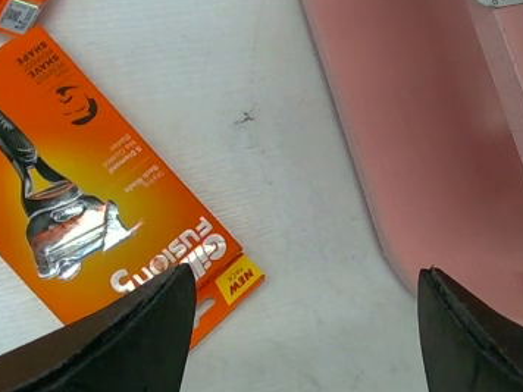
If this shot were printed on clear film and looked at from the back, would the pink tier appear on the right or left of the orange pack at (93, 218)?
Left
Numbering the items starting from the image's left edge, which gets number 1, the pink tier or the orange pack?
The orange pack
